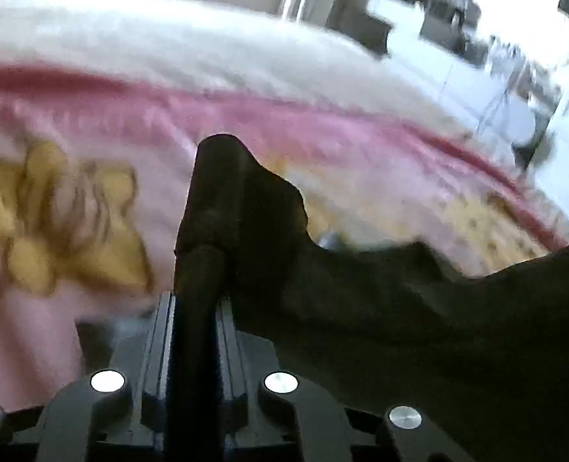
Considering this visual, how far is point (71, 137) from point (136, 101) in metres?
0.127

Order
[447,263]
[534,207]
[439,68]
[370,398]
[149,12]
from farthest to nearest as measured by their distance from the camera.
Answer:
[439,68]
[149,12]
[534,207]
[447,263]
[370,398]

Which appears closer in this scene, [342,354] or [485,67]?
[342,354]

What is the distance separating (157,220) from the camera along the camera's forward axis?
1.062 ft

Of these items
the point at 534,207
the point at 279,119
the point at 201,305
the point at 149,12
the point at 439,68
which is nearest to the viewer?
the point at 201,305

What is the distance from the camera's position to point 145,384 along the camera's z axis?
0.246ft

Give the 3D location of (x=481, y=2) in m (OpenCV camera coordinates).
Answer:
(1.263, -1.287, 1.920)

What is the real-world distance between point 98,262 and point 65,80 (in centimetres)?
31.9

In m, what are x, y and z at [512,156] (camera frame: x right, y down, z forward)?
(0.972, -0.282, 1.474)

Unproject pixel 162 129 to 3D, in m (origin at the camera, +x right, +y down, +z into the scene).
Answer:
(-0.140, -0.119, 0.443)

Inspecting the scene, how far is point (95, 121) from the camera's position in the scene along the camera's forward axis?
411 mm

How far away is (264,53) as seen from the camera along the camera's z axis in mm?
917

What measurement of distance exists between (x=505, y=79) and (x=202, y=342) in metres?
2.116

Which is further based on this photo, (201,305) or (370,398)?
(370,398)

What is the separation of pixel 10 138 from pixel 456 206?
57.2cm

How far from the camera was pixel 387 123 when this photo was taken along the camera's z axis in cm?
70.1

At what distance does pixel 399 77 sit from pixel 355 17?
164.9 centimetres

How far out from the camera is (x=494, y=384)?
23.5 cm

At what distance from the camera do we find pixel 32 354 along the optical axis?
0.628 feet

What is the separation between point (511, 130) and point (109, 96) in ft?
5.189

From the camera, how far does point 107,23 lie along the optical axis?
2.655ft

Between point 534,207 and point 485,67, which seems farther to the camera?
point 485,67

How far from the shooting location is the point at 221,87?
0.625 m
